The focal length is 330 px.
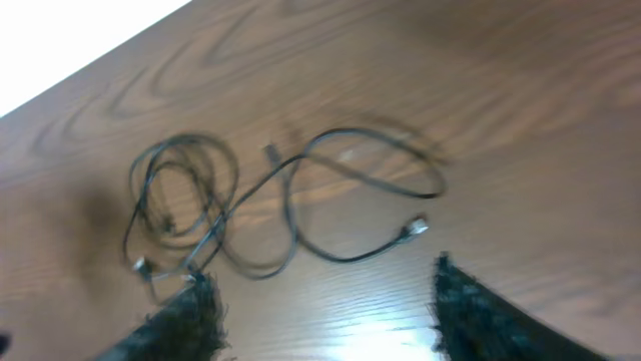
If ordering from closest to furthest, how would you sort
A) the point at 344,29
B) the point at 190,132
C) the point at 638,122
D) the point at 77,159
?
the point at 638,122 → the point at 344,29 → the point at 190,132 → the point at 77,159

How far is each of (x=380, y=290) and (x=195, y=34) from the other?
440 mm

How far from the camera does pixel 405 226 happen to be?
36.2 centimetres

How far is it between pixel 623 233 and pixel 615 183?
0.152 feet

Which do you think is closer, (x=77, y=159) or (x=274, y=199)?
(x=274, y=199)

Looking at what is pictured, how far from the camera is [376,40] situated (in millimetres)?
388

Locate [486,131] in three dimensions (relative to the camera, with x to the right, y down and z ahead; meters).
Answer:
(0.178, -0.050, 0.341)

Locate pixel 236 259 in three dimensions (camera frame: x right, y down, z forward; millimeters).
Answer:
(-107, 106, 432)

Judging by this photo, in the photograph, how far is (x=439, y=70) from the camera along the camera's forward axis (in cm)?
36.0

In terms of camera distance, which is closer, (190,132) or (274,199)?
(274,199)

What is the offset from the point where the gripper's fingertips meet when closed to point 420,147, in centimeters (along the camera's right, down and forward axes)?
(11.4, -6.9, 26.7)

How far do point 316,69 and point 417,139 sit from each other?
15.4cm

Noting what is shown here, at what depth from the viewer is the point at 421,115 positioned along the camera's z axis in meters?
0.364

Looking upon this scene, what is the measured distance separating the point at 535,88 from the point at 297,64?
0.270 meters

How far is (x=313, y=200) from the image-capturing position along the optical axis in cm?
40.1

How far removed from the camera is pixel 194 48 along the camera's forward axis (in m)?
0.481

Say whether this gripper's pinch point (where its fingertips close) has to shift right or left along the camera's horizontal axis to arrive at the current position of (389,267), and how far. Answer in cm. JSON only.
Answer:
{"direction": "right", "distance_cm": 8.1}

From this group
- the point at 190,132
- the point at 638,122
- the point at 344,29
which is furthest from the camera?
the point at 190,132

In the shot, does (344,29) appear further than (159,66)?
No

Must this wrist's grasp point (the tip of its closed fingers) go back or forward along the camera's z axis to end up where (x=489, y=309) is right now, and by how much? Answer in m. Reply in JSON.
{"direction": "back", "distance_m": 0.029}

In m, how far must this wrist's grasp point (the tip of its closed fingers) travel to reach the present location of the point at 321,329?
0.326

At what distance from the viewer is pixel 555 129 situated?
0.320m

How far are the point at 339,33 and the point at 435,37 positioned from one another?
0.115 meters

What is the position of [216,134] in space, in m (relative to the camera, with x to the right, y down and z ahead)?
(-0.141, -0.062, 0.455)

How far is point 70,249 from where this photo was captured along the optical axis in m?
0.539

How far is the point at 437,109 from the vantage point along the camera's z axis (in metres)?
0.358

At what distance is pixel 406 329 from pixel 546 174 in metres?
0.216
